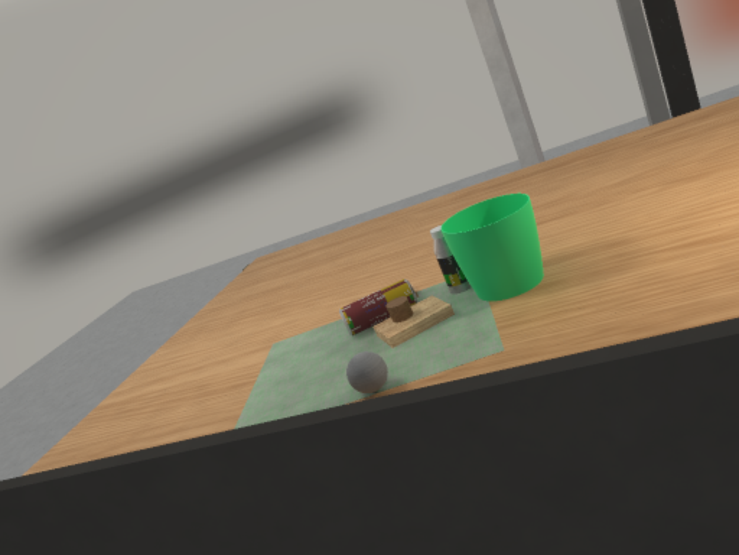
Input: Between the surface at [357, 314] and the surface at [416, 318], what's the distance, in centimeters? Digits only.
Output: 11.8
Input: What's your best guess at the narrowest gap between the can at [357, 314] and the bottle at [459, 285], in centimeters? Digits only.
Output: 5.9
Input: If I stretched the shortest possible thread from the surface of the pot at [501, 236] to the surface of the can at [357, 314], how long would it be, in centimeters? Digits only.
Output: 9.8
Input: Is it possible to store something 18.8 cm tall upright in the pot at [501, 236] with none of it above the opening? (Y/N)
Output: N.
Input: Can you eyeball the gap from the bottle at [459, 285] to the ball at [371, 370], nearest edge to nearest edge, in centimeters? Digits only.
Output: 25.5
